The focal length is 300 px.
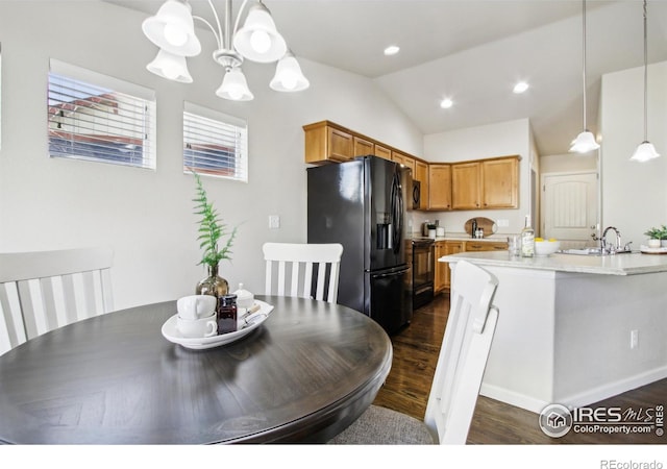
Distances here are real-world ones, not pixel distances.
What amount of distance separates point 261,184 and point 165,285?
1.14 meters

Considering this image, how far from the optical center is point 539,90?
13.8 ft

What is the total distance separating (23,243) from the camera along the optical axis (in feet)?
5.07

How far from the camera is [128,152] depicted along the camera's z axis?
1.93 m

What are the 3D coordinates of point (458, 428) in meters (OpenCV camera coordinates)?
(0.27, 0.42, 0.64)

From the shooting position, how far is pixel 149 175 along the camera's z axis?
6.55ft

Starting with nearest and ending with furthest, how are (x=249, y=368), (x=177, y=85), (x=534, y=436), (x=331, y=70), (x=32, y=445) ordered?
(x=32, y=445) → (x=249, y=368) → (x=534, y=436) → (x=177, y=85) → (x=331, y=70)

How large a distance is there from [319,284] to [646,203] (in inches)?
159

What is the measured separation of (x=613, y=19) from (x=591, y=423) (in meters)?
3.80

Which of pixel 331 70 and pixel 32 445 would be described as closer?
pixel 32 445

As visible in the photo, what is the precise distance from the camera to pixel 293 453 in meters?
0.58

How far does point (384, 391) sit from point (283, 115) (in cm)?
254

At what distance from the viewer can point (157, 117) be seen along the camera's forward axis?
205 cm

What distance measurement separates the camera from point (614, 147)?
3562 millimetres

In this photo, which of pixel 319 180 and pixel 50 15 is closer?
pixel 50 15

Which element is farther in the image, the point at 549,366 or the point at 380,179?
the point at 380,179

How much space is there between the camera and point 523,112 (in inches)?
185

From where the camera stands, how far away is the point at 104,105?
1.84 meters

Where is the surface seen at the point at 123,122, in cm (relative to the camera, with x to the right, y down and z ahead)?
(-135, -72, 192)

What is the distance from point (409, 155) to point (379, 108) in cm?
85

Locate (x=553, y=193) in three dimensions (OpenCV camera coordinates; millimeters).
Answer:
(4807, -898, 6508)

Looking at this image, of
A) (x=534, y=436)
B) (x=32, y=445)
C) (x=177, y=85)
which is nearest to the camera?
(x=32, y=445)

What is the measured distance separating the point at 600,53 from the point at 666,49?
1.79 feet
